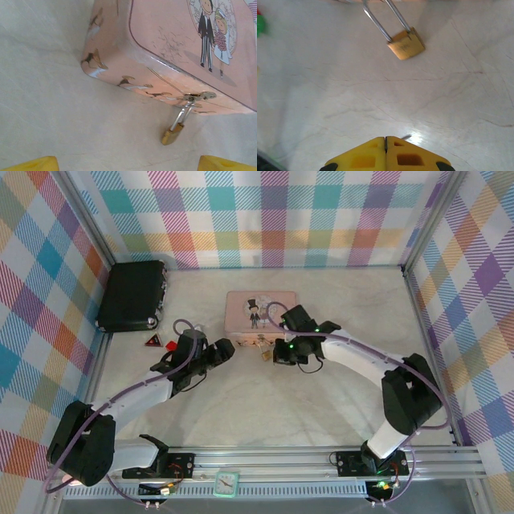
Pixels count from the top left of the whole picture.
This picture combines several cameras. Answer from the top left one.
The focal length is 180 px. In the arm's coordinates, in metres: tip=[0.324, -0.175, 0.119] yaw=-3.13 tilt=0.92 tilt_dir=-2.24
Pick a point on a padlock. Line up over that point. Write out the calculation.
Padlock: pixel (171, 135)
Where the gripper would land: (60, 153)
Error right in the image: about 0.132 m
Error up in the image: about 0.016 m
Image right, in the arm's axes = (cos(yaw), sin(yaw)) = (cos(-3.13), sin(-3.13)) = (-1.000, -0.012)
Image up, in the arm's axes = (-sin(yaw), cos(yaw)) = (0.012, -1.000)
Move = error right * image right + error up * image up = 0.132 * (-1.000, -0.012) + 0.016 * (0.012, -1.000) = (-0.132, -0.018) m
Goal = tip + move = (0.324, -0.175) + (-0.132, -0.018) = (0.192, -0.193) m
Length of the move = sqrt((-0.132)^2 + (-0.018)^2) = 0.133 m
Lined up before moving (within 0.02 m)? 0.133 >= 0.02, so no
